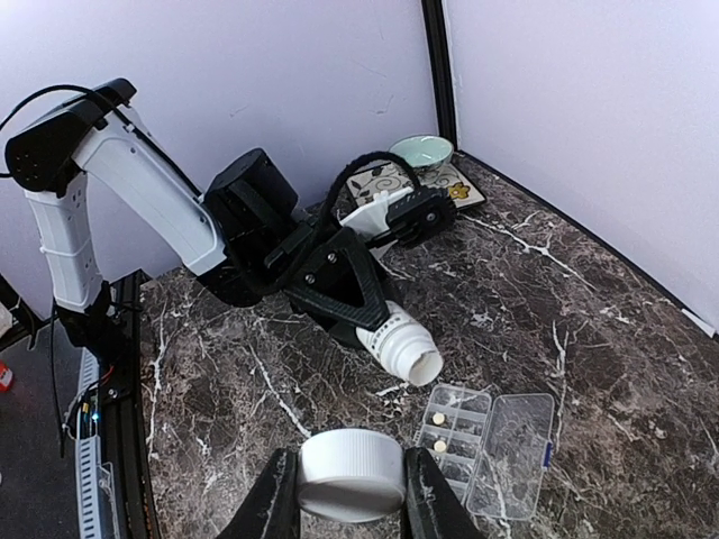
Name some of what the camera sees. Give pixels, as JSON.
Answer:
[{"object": "clear organiser box", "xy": [455, 449]}]

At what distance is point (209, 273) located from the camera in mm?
365

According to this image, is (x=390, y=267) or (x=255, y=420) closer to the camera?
(x=255, y=420)

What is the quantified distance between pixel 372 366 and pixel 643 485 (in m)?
0.338

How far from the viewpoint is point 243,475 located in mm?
373

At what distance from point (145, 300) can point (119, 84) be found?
1.429 ft

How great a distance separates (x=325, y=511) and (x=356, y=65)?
73.5 centimetres

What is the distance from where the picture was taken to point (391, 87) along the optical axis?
2.362 feet

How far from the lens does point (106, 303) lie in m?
0.482

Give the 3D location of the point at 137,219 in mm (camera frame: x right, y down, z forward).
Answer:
(-405, -98, 659)

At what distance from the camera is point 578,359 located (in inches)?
15.21

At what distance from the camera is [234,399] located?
44.9 cm

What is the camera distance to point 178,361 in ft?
1.681

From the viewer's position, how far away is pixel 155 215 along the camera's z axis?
0.327 m

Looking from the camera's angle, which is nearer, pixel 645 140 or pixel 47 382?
pixel 645 140

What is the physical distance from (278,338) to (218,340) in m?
0.094

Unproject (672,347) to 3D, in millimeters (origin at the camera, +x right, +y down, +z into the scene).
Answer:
(401, 96, 354)

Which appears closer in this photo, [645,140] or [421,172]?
[645,140]
